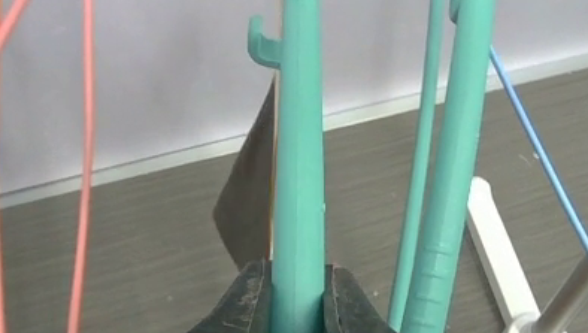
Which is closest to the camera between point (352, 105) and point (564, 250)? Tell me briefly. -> point (564, 250)
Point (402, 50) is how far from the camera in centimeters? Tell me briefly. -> 73.7 centimeters, roughly.
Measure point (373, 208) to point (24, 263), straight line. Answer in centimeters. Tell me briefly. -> Around 36.6 centimeters.
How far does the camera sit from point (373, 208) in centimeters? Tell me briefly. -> Somewhere near 69.4 centimeters.
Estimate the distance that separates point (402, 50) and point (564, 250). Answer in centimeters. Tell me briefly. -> Roughly 28.0 centimeters in a straight line.
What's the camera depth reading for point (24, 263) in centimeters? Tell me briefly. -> 65.2 centimeters, roughly.
